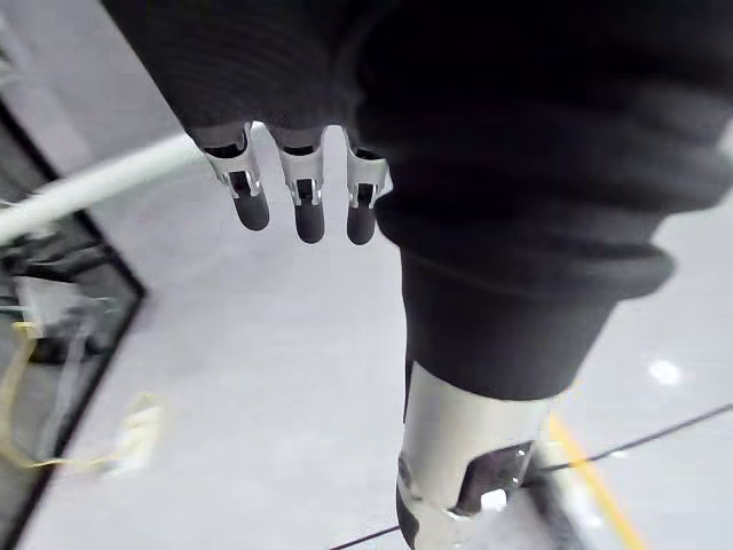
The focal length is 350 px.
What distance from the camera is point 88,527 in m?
0.568

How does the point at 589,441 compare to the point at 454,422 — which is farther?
the point at 589,441

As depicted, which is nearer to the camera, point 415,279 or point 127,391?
point 415,279

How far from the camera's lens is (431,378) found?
72 mm

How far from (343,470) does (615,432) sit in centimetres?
44.5

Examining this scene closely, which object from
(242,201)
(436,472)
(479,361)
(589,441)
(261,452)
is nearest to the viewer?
(479,361)

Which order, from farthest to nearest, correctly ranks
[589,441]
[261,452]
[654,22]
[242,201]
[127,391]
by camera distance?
[127,391] → [261,452] → [589,441] → [242,201] → [654,22]

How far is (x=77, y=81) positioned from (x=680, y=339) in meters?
1.636

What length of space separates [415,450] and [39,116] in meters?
1.481

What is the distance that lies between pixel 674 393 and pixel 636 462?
160mm

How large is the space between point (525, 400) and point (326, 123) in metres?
0.078

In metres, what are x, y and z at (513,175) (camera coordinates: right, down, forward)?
(0.020, -0.016, 0.050)

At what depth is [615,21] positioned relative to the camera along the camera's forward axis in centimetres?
3.8

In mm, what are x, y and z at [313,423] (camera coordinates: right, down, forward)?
(-119, 265, 659)

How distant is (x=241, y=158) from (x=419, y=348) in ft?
0.333

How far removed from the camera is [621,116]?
0.042 m

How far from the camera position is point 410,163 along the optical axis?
0.059 metres

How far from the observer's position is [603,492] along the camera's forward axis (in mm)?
483

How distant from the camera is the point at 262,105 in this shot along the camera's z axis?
0.080m

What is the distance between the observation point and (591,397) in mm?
598

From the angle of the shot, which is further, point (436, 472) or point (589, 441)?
point (589, 441)

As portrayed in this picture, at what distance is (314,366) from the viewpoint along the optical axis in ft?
2.533

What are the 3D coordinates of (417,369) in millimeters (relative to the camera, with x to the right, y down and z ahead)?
(9, 19, 76)
